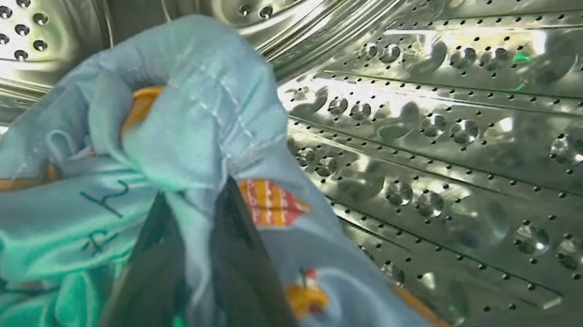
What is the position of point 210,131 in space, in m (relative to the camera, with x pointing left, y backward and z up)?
(0.016, -0.082, 0.006)

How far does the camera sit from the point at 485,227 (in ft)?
0.69

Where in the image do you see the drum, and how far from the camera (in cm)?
(519, 112), 21.8 cm

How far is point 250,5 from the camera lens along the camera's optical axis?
0.28 metres

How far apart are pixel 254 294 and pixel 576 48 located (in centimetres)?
20.6

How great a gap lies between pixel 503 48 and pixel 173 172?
0.21m

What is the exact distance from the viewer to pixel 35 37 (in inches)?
9.35

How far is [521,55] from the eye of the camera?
222 mm

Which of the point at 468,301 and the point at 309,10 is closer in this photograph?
the point at 468,301

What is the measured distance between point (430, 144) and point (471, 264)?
63 millimetres

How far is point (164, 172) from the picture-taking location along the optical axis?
7.7cm

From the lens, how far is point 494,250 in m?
0.21

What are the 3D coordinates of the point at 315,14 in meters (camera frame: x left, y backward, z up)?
(-0.016, -0.285, 0.101)

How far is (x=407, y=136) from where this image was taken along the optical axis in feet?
0.81

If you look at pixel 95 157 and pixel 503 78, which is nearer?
pixel 95 157

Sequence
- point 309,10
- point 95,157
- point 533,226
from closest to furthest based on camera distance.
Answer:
1. point 95,157
2. point 533,226
3. point 309,10

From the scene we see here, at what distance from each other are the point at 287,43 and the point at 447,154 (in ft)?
0.41

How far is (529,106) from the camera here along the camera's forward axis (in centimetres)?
21.6
